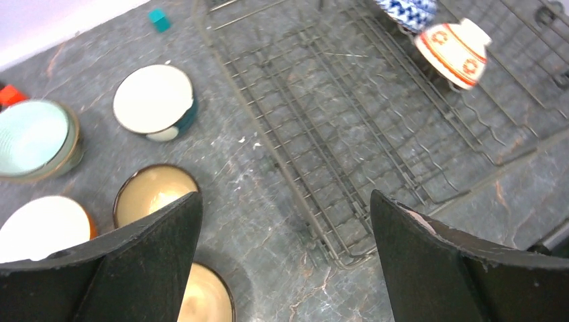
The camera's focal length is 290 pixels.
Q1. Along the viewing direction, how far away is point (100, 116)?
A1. Around 0.471 m

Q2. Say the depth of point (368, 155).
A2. Around 0.434 m

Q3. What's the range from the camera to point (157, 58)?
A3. Around 0.504 m

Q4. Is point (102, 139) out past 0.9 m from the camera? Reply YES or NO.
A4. NO

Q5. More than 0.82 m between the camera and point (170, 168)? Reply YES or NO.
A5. NO

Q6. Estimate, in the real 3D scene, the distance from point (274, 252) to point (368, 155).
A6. Around 0.196 m

